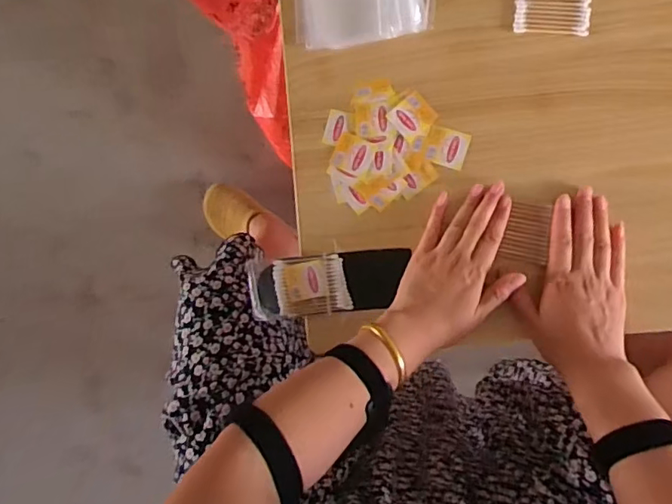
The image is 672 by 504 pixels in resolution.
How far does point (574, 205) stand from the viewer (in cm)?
54.0

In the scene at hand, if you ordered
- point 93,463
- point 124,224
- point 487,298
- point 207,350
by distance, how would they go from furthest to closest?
1. point 124,224
2. point 93,463
3. point 207,350
4. point 487,298

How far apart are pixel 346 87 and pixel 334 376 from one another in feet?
1.029

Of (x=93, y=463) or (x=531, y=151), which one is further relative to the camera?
(x=93, y=463)

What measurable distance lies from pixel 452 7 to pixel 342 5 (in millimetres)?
117

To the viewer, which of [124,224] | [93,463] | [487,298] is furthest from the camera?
[124,224]

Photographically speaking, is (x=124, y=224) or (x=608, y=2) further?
(x=124, y=224)

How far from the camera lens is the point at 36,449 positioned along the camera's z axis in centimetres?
107.4

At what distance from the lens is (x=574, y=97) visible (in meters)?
0.557

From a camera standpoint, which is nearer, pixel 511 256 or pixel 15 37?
pixel 511 256

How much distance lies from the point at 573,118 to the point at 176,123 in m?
0.930

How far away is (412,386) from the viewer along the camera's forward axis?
0.943 metres

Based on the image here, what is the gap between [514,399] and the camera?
74.1 cm

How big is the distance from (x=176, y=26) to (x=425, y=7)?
0.763m

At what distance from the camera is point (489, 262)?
538mm

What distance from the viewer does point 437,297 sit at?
1.748 ft

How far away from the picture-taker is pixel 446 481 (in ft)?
1.909

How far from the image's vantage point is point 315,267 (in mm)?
589

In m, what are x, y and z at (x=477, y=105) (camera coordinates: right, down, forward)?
(0.149, -0.154, 0.576)

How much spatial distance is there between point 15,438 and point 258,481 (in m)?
0.921

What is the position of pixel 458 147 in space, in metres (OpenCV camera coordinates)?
(0.129, -0.109, 0.575)

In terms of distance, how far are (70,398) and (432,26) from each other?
98.7 centimetres

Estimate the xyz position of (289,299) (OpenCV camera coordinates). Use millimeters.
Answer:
(-50, 51, 594)
